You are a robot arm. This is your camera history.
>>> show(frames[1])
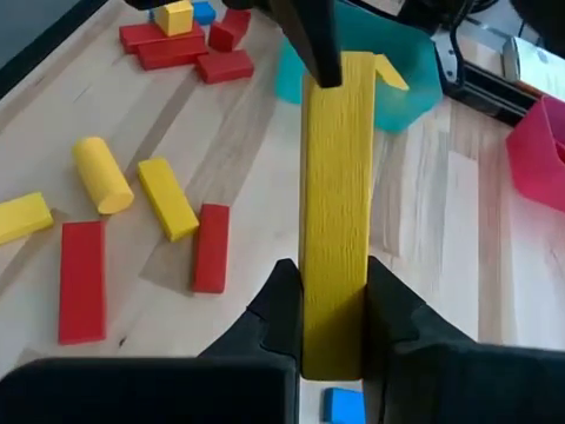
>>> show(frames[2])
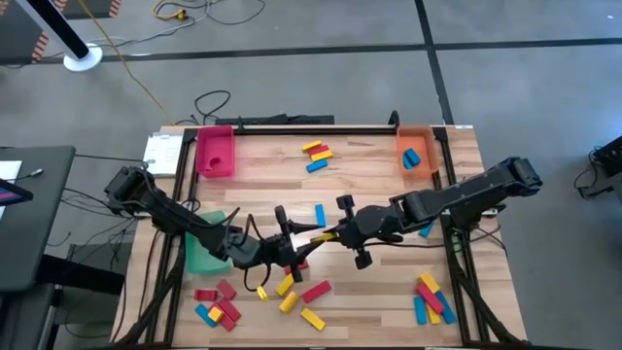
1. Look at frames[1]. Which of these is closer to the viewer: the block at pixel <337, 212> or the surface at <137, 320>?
the block at pixel <337, 212>
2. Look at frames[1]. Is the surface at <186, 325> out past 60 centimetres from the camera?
no
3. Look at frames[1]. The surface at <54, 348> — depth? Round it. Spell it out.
twenty-six centimetres
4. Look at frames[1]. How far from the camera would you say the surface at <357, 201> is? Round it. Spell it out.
eight centimetres
